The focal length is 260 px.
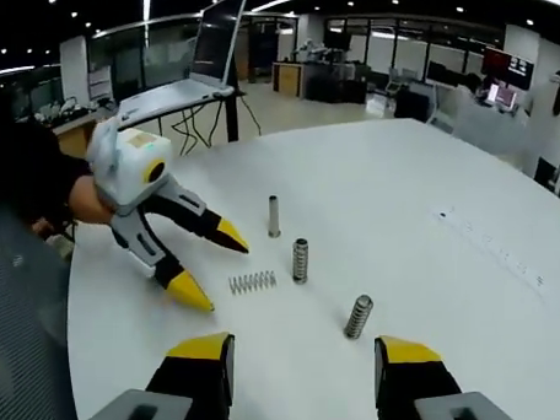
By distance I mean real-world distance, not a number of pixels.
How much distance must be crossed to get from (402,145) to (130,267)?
0.712 meters

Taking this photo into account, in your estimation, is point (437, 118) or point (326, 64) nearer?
point (437, 118)

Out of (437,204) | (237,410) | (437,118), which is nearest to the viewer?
(237,410)

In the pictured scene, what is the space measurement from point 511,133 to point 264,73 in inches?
233.60

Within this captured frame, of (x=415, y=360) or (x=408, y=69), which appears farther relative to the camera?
(x=408, y=69)

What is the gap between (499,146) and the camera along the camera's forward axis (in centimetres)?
84.4

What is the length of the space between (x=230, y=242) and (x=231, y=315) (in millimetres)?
85

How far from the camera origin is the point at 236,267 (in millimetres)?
304

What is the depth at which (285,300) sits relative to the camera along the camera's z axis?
26.3cm

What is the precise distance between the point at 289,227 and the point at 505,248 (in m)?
0.369

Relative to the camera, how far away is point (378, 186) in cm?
46.9

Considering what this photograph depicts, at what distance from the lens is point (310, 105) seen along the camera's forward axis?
4459 mm

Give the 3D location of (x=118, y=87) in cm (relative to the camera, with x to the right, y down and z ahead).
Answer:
(-393.6, -299.3, 491.5)

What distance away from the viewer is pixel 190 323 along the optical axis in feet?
0.778

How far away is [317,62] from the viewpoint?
4580 millimetres

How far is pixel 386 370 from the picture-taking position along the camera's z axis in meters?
0.069

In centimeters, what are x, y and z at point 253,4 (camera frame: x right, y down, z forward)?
(-75.9, -509.1, 493.5)

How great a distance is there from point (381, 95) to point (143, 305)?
18.333 ft

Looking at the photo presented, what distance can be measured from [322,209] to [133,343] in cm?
32.1

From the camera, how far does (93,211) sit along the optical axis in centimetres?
22.5

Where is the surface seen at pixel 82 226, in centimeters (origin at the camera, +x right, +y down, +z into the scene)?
(-35.9, 2.3, 37.3)

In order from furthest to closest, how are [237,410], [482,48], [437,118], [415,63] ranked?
[415,63], [482,48], [437,118], [237,410]

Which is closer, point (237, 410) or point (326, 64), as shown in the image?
point (237, 410)
